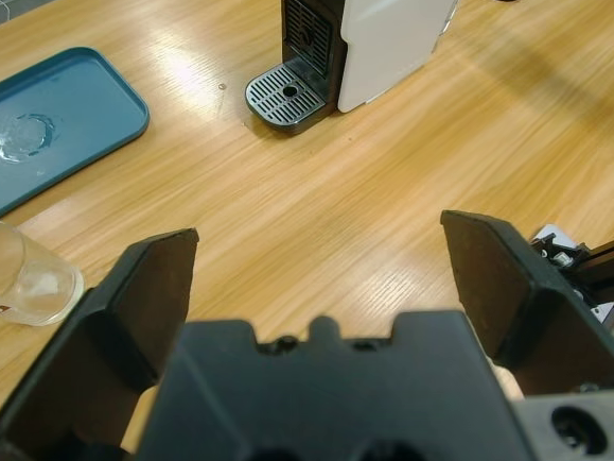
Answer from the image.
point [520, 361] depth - 7.9 cm
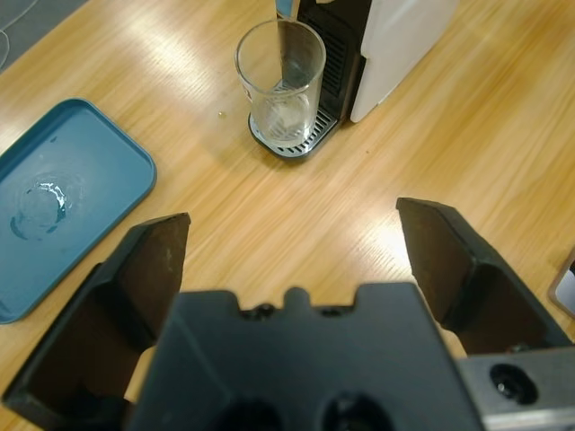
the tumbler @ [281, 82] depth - 29.5 cm
